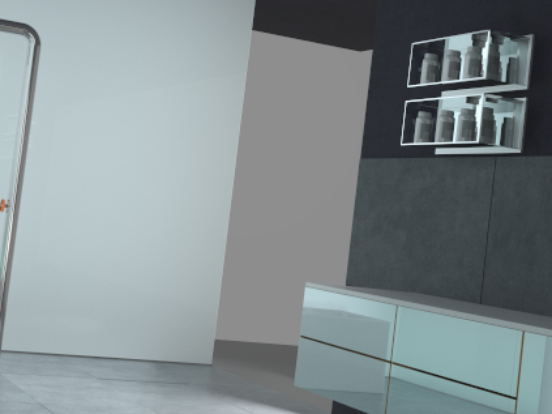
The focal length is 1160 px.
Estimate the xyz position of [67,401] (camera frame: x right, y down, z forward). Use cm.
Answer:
(-145, 134, 803)

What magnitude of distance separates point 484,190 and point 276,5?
6826 millimetres

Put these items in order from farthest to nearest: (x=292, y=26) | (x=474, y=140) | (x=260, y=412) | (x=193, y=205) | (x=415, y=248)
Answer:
(x=292, y=26) > (x=193, y=205) > (x=260, y=412) > (x=415, y=248) > (x=474, y=140)

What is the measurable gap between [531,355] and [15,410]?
399 centimetres

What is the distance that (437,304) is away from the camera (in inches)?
212

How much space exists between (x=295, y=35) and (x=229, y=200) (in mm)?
3793

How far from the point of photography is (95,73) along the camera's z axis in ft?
34.6

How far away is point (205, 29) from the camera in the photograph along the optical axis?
1102cm

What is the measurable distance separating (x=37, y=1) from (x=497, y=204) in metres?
5.70

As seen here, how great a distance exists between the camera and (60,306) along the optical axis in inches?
413

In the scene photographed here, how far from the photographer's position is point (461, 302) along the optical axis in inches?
237

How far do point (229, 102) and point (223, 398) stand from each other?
3251mm

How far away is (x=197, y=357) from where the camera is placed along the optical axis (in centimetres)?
1109

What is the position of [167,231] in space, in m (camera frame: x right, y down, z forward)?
(-1.02, 0.23, 10.92)

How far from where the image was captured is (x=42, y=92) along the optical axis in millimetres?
10346

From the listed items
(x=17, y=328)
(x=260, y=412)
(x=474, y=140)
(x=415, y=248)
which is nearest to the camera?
(x=474, y=140)

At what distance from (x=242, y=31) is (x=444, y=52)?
485 cm

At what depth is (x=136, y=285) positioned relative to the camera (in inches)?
425

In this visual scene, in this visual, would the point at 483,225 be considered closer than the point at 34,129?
Yes

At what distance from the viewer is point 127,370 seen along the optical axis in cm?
1005

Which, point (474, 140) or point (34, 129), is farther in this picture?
point (34, 129)

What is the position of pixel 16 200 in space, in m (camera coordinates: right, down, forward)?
(-2.15, -0.05, 9.52)

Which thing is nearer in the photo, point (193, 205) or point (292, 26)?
point (193, 205)
